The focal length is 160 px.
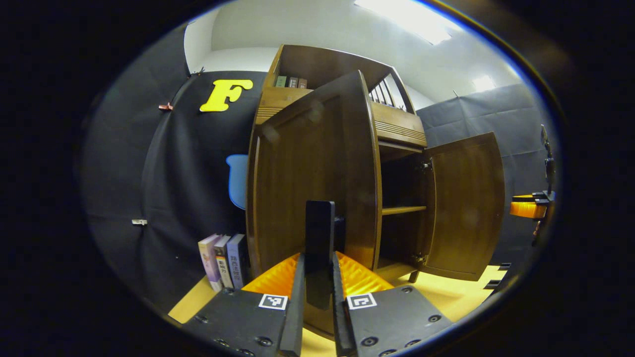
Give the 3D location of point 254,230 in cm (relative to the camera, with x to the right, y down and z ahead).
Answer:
(-13.1, 12.4, 31.3)

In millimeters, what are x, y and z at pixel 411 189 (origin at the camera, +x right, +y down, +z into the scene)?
(392, 41, 560)

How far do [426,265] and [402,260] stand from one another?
0.463ft

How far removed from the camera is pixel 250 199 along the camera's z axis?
32.6cm

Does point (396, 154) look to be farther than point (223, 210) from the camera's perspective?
No

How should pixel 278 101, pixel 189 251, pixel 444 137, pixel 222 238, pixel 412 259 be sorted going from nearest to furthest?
1. pixel 278 101
2. pixel 222 238
3. pixel 412 259
4. pixel 189 251
5. pixel 444 137

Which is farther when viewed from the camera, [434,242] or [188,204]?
[188,204]

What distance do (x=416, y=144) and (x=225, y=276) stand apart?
0.834 metres

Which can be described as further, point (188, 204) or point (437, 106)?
point (437, 106)

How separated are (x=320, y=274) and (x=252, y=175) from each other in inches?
11.08

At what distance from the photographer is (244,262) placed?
452mm

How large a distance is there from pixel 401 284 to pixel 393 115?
2.459 feet

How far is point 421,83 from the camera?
1522 mm

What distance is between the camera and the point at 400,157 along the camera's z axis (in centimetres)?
61.5

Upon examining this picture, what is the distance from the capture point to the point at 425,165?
18.62 inches

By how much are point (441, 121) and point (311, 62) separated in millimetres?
1222

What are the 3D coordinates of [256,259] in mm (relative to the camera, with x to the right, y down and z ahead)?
(-134, 205, 305)

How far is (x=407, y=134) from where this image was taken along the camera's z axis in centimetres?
45.7

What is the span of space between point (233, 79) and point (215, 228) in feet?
3.436

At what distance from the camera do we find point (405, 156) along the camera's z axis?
591 mm

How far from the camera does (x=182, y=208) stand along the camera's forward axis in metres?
0.581

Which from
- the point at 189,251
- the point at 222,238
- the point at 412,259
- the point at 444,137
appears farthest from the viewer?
the point at 444,137

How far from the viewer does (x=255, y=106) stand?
783 millimetres
